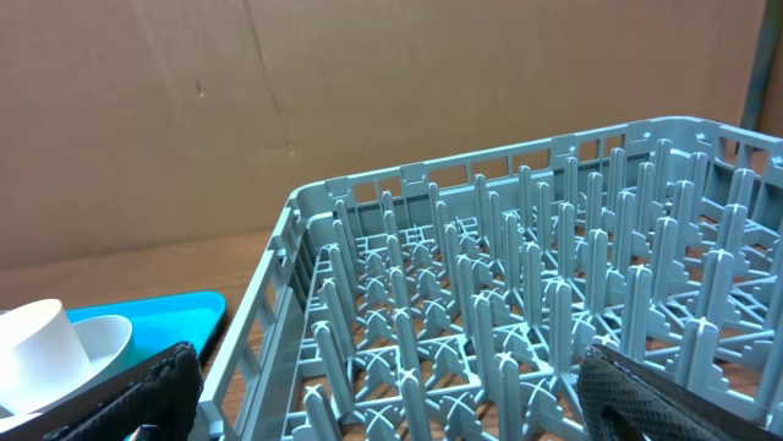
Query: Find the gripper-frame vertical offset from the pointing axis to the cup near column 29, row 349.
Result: Down by 15.3 cm
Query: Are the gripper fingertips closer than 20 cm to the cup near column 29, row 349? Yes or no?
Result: No
